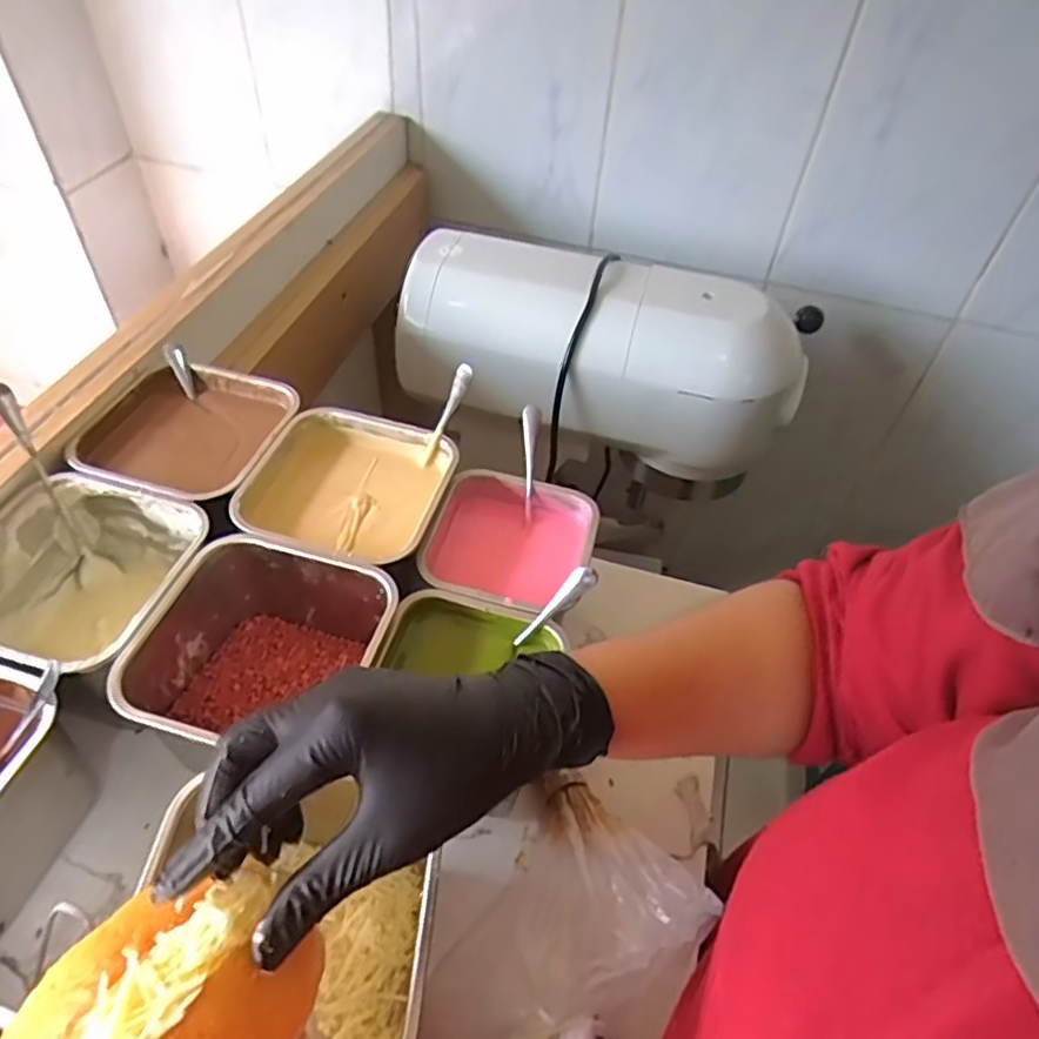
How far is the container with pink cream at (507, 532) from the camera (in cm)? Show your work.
Endpoints: (433, 522), (590, 562)
True size ≈ 12.4 cm
Size in pixels = √((590 - 433)² + (562 - 522)²) = 162 px
Focal length ≈ 710 px
Depth = focal length · true size / size in pixels = 710 · 12.4 / 162 = 54.3 cm
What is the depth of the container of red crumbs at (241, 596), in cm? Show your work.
Endpoints: (116, 713), (384, 571)
True size ≈ 19.6 cm
Size in pixels = √((384 - 116)² + (713 - 571)²) = 303 px
Depth = focal length · true size / size in pixels = 710 · 19.6 / 303 = 45.9 cm
